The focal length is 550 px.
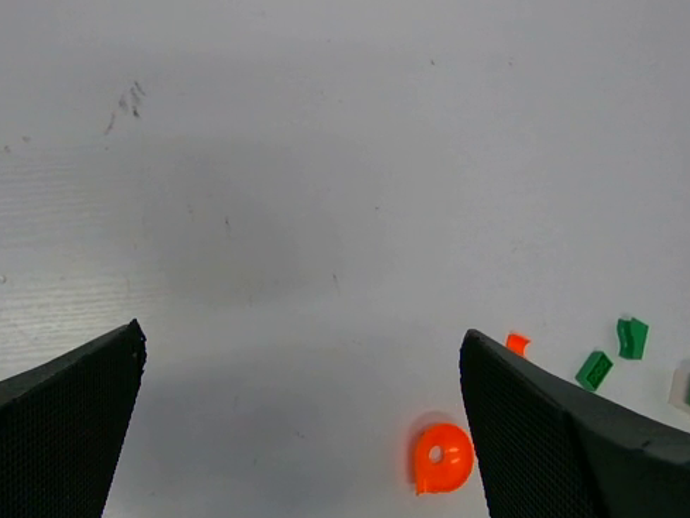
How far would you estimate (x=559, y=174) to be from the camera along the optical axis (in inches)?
19.59

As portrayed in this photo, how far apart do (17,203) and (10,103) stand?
65 millimetres

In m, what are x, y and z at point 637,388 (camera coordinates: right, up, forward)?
(0.256, -0.114, 0.490)

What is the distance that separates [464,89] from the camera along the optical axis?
0.474 m

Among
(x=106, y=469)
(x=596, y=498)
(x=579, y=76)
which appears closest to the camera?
(x=596, y=498)

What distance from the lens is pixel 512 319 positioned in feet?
1.487

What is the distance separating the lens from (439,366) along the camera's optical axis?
422mm

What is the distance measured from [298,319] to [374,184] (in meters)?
0.121

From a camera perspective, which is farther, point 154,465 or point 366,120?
point 366,120

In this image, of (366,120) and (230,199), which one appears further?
(366,120)

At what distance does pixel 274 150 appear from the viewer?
1.315 ft

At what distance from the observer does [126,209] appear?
0.355 m

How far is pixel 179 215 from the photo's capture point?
1.206ft

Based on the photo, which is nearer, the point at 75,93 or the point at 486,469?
the point at 486,469

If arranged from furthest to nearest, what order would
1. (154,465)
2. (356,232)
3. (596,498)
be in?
(356,232), (154,465), (596,498)

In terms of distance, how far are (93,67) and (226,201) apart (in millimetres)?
124

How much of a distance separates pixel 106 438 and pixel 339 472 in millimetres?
282

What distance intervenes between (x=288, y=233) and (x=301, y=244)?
0.012 m

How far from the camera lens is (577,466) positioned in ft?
0.265

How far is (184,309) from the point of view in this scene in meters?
0.358

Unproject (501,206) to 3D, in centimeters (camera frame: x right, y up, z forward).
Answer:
(13.0, 4.3, 46.8)

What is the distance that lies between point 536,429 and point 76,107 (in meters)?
0.356

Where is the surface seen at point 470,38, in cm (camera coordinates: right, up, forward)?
(10.8, 19.1, 48.6)
